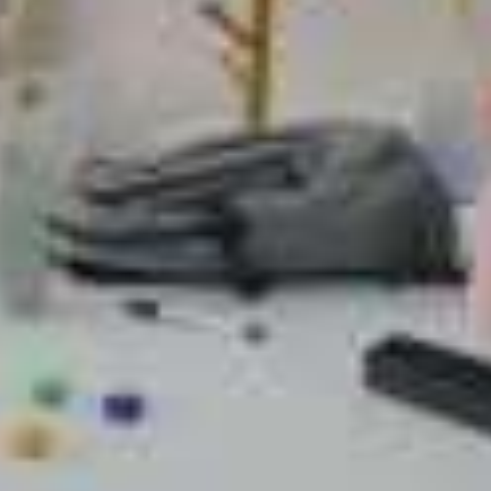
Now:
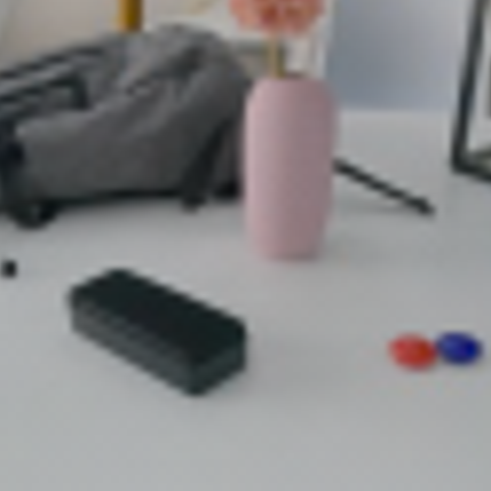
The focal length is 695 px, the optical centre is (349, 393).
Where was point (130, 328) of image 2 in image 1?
[445, 383]
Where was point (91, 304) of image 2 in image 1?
[387, 362]
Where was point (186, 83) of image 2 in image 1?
[390, 173]
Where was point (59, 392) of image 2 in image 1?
[383, 438]
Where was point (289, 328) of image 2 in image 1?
out of view
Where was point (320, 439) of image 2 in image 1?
out of view
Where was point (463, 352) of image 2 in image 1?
out of view
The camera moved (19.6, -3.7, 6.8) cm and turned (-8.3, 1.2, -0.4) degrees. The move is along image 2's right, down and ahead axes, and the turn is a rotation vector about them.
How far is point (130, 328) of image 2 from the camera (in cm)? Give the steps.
Match in image 1: (445, 383)
Lens distortion: too large to triangulate
Estimated depth ≈ 42.3 cm
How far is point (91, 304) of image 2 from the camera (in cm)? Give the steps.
Match in image 1: (387, 362)
Lens distortion: too large to triangulate
Estimated depth ≈ 44.1 cm
